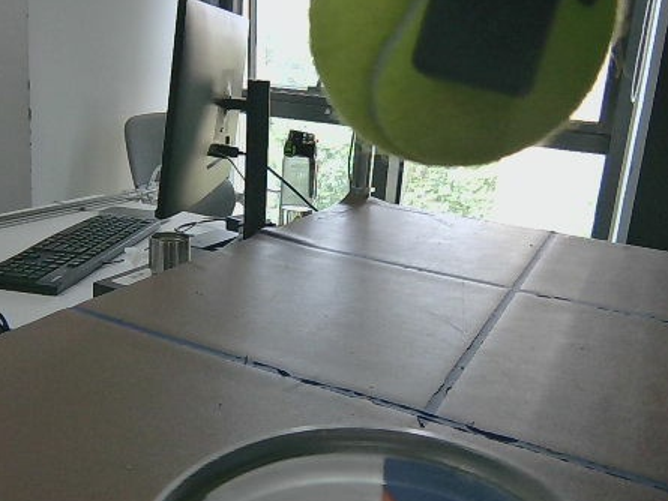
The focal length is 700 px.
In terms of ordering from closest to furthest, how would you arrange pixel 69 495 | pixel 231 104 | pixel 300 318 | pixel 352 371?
pixel 69 495 < pixel 352 371 < pixel 300 318 < pixel 231 104

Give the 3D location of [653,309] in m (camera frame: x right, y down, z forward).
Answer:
(0.414, 0.077, 0.923)

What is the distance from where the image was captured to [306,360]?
673 millimetres

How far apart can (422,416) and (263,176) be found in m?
0.749

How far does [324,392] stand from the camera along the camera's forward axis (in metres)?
0.615

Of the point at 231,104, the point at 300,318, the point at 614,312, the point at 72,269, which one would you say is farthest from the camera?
the point at 231,104

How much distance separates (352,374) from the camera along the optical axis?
65.3 cm

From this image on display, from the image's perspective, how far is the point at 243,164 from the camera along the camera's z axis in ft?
4.232

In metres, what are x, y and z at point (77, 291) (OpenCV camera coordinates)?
(-0.400, 0.064, 1.074)

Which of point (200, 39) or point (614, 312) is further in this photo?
point (200, 39)

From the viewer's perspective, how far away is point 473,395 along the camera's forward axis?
635 mm

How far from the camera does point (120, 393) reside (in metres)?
0.578

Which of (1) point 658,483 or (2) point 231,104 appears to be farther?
(2) point 231,104

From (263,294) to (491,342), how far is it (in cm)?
27.0

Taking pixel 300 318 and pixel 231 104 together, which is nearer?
pixel 300 318

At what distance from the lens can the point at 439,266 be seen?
1.027 m

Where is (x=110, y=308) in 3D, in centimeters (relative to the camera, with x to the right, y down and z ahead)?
(-24.5, 6.3, 75.8)

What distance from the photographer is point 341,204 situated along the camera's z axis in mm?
1385

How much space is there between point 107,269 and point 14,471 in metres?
0.756

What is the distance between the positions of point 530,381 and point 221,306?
1.115 feet

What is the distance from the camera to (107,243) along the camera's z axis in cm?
127.3

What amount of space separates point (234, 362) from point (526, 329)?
1.139ft

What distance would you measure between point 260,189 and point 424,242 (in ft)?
1.025
